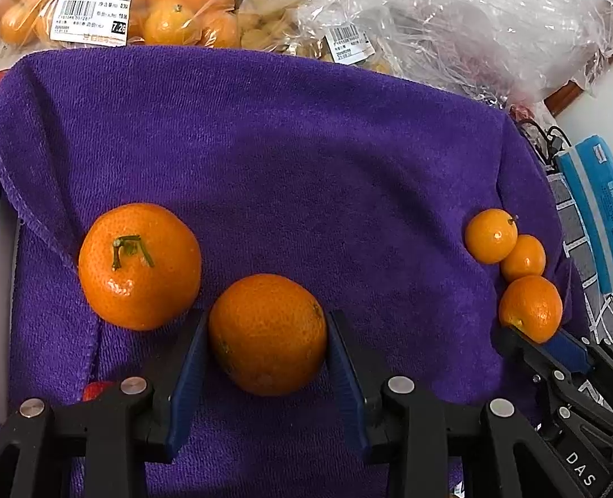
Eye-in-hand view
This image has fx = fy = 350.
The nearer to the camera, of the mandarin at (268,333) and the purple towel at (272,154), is the mandarin.
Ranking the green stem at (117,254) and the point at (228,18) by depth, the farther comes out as the point at (228,18).
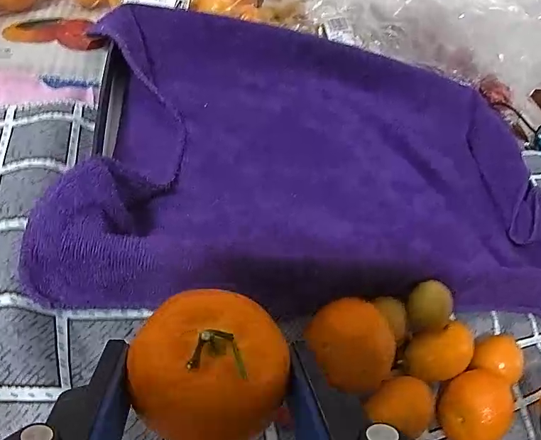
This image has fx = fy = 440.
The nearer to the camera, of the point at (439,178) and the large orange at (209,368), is the large orange at (209,368).
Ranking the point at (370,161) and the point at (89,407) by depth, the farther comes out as the point at (370,161).
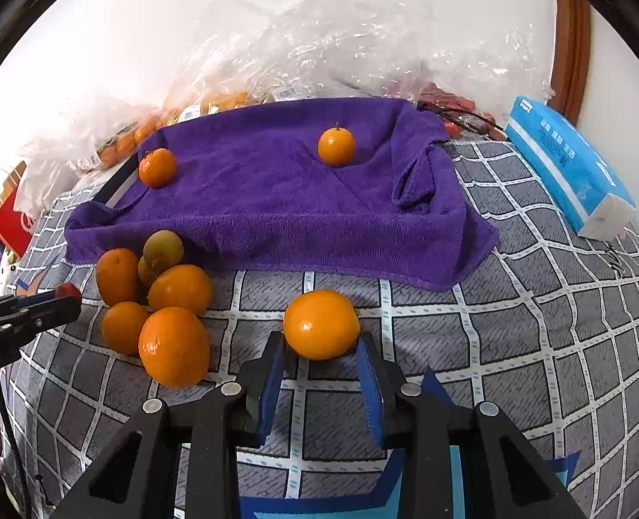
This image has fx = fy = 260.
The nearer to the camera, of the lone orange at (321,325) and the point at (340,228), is the lone orange at (321,325).
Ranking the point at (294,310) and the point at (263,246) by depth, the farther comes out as the point at (263,246).
